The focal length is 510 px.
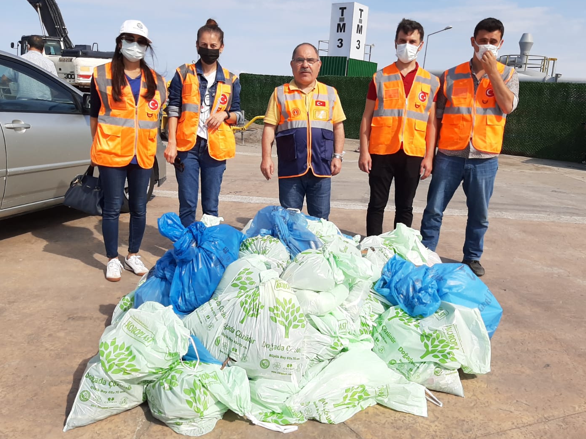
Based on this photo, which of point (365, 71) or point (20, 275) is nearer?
point (20, 275)

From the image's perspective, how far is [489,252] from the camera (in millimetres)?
4938

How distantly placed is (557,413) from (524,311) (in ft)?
4.19

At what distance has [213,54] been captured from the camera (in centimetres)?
389

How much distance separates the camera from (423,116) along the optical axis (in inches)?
161

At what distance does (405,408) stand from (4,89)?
158 inches

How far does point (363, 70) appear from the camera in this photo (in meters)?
22.6

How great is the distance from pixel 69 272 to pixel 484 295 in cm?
305

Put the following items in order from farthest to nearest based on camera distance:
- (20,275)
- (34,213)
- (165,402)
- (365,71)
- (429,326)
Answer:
(365,71), (34,213), (20,275), (429,326), (165,402)

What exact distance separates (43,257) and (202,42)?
221cm

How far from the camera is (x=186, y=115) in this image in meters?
3.93

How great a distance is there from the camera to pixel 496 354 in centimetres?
300

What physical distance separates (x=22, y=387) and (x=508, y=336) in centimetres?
280

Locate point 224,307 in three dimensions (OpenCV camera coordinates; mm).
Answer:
(-336, 435, 2491)

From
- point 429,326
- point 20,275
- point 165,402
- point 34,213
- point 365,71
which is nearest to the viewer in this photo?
point 165,402

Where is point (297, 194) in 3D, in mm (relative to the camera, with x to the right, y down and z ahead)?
(37, -199, 4001)

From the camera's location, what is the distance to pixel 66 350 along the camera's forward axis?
9.25ft

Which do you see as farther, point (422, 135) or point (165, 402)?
point (422, 135)

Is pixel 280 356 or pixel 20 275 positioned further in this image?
pixel 20 275

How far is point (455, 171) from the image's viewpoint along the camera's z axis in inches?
165

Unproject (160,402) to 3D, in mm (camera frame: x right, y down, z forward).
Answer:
(-573, 792, 2198)

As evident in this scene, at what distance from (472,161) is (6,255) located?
3.93m

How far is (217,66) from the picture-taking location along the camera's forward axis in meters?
4.04
